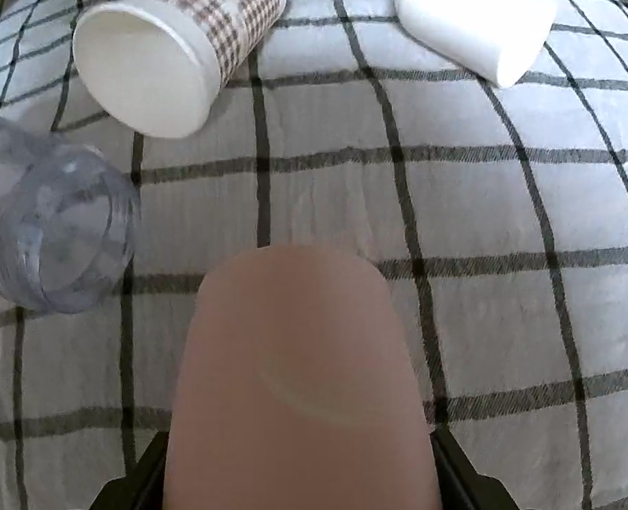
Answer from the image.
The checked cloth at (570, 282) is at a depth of 15.0 cm.
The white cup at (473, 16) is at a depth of 15.4 cm.
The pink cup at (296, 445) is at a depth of 7.2 cm.
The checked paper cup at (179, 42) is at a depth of 13.4 cm.
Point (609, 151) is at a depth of 17.6 cm.
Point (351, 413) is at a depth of 7.7 cm.
